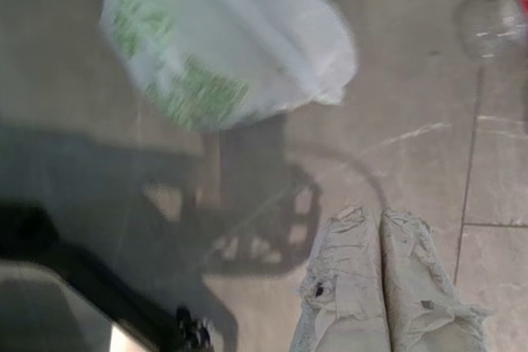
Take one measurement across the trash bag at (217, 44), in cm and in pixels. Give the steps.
Actual span ~ 22.8 cm
Edge pixels: (113, 44), (353, 44)
Span in the image = 353 - 113 = 240 px
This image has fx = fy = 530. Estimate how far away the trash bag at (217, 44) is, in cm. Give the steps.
Depth = focal length * actual span / span in the image = 530 * 22.8 / 240 = 50.4 cm
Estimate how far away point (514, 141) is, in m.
0.700
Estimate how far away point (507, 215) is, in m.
0.725
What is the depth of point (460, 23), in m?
0.658
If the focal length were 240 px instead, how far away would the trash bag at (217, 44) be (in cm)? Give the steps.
Depth = focal length * actual span / span in the image = 240 * 22.8 / 240 = 22.8 cm
